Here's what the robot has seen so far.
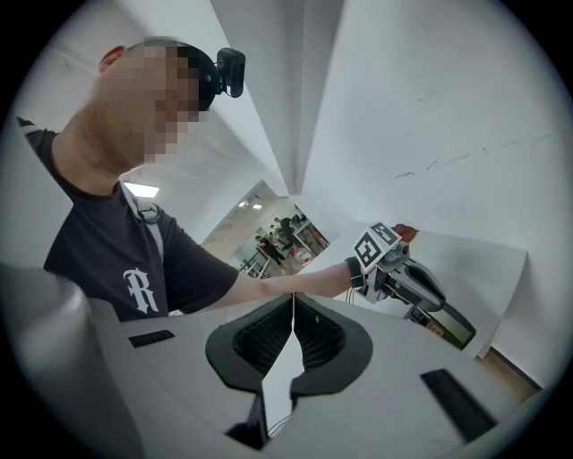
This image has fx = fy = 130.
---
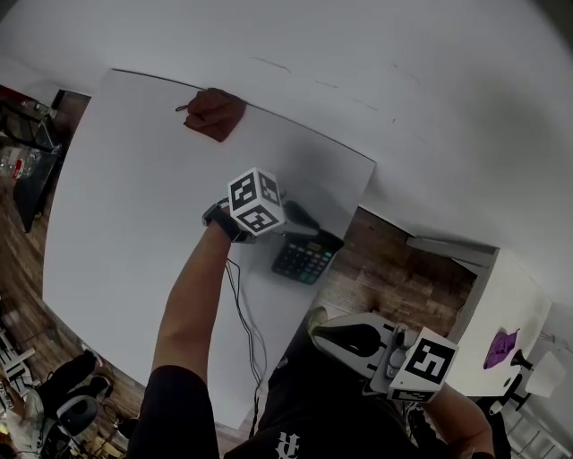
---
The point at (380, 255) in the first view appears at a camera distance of 20.0 centimeters.
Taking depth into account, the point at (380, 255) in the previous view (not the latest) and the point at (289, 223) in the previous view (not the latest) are 446.6 centimeters apart.
